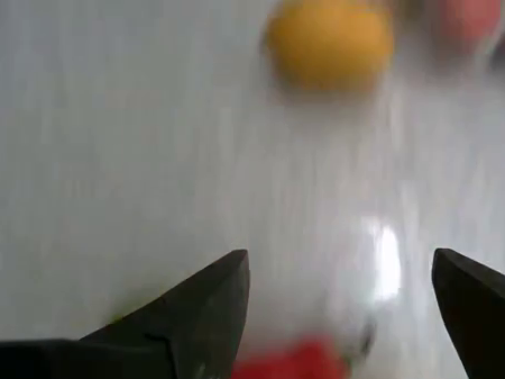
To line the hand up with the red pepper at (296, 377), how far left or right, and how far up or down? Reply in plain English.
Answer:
0.014 m left and 0.083 m down in the gripper's own frame.
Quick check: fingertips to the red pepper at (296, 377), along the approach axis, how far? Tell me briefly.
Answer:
I'd say 0.039 m.
